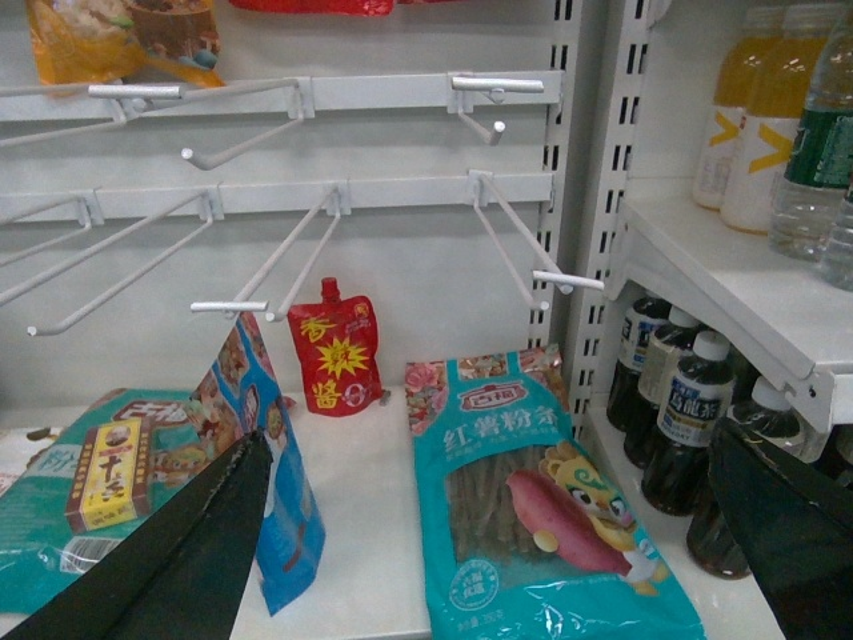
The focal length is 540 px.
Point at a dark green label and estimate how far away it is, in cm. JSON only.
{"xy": [821, 156], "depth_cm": 40.1}
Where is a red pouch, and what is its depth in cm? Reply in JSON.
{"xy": [336, 332], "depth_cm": 60.9}
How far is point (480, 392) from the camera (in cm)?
62.7
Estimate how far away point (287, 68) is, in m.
0.506
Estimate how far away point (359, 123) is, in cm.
53.8
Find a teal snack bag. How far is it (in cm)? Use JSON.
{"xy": [537, 552], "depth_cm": 43.0}
